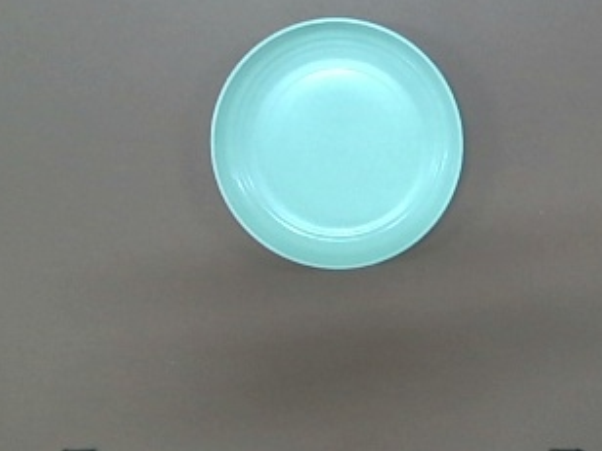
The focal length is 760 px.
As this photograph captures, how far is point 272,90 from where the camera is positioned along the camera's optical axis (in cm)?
59.8

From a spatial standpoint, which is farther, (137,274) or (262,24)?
(137,274)

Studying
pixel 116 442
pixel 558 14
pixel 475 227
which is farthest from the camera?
pixel 116 442

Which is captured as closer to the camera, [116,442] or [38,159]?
[38,159]

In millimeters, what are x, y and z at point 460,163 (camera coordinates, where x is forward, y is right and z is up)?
(584, 125, 49)

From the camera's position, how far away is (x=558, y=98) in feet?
1.93

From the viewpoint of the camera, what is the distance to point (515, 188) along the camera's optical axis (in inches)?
23.93

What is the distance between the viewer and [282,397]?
664mm

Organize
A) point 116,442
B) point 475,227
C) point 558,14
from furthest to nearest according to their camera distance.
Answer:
point 116,442, point 475,227, point 558,14

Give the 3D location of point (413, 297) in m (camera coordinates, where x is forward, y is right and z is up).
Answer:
(0.635, 0.095, -0.060)

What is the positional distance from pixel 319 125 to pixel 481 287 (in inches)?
7.53

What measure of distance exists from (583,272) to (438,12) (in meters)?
0.25

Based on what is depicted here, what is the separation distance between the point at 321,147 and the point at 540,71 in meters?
0.19

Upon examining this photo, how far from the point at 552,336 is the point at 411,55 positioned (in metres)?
0.27

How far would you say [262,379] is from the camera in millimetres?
662

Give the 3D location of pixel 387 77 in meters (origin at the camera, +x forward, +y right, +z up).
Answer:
(0.589, 0.069, 0.117)

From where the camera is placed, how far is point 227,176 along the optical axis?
606mm

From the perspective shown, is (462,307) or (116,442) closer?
(462,307)

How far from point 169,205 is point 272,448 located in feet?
0.75

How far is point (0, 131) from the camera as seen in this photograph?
63.8 cm

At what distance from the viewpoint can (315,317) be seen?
0.65m

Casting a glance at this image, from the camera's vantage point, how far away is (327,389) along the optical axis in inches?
25.96

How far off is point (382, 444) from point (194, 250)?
233 mm
